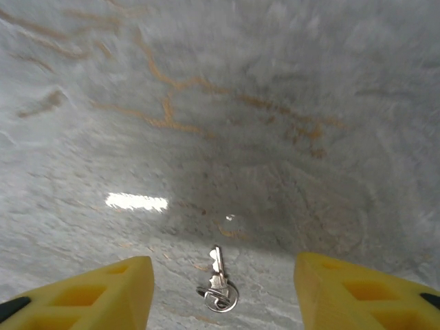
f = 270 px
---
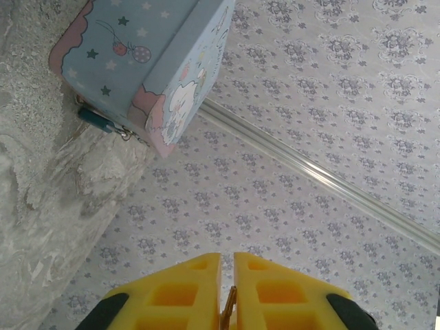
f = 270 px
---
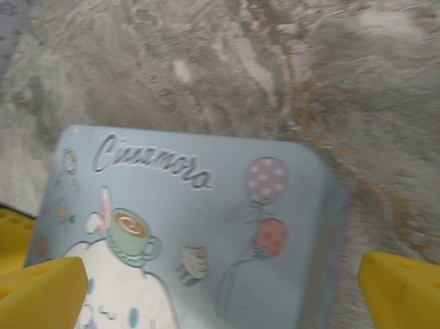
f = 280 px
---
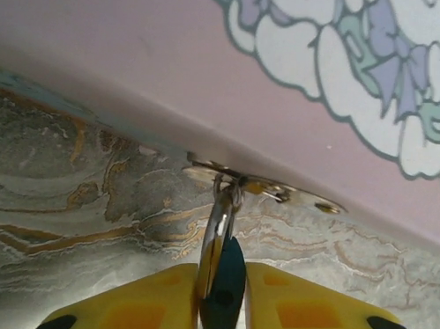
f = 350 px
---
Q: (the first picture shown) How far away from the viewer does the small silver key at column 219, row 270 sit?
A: 4.4 inches.
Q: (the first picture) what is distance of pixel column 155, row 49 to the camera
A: 3.6 inches.
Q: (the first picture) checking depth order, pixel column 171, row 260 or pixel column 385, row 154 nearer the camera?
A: Pixel column 385, row 154.
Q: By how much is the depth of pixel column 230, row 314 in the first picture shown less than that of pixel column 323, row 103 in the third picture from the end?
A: 19.5 inches.
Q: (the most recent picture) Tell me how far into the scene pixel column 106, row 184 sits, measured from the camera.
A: 4.2 inches.
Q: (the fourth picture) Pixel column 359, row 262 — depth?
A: 7.3 inches.
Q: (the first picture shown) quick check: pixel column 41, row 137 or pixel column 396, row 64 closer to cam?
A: Pixel column 396, row 64.
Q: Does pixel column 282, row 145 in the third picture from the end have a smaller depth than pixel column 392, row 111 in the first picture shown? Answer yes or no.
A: No.
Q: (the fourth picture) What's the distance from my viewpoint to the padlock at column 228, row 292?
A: 3.1 inches.
